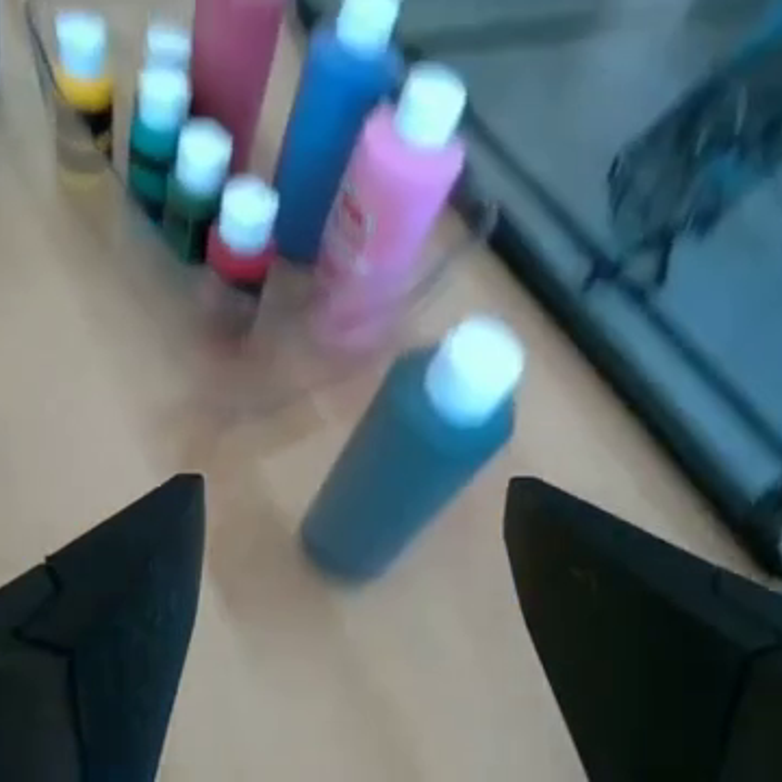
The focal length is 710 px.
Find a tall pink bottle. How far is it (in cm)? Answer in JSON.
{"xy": [224, 101], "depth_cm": 42.4}
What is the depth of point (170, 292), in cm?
42.5
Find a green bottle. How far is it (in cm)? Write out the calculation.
Location: (205, 142)
Opposite edges: (178, 256), (212, 121)
Apparent size = √((212 - 178)² + (256 - 121)²) = 139 px
True size ≈ 7.5 cm
Depth = focal length × true size / apparent size = 710 × 7.5 / 139 = 38.3 cm
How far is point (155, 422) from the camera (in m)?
0.375
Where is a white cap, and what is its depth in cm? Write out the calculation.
Location: (476, 366)
Opposite edges: (435, 408), (512, 331)
Apparent size = √((512 - 435)² + (408 - 331)²) = 109 px
True size ≈ 3.7 cm
Depth = focal length × true size / apparent size = 710 × 3.7 / 109 = 24.1 cm
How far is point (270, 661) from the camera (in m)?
0.321
